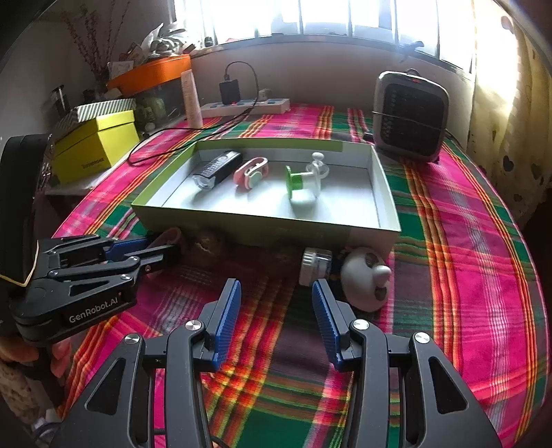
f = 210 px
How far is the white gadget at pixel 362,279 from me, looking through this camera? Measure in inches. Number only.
4.9

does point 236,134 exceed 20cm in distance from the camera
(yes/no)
yes

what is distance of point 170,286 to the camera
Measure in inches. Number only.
6.1

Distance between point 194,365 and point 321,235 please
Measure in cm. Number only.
11.4

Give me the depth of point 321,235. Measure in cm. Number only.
14.6

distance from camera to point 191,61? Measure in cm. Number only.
49.6

